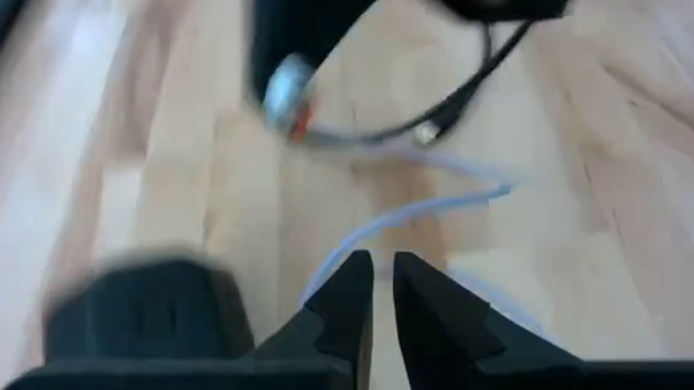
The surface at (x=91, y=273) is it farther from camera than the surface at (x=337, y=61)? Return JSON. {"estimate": false}
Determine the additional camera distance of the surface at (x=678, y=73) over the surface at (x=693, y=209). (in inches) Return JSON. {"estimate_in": 2.1}
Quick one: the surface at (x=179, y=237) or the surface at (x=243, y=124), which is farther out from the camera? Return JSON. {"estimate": "surface at (x=243, y=124)"}
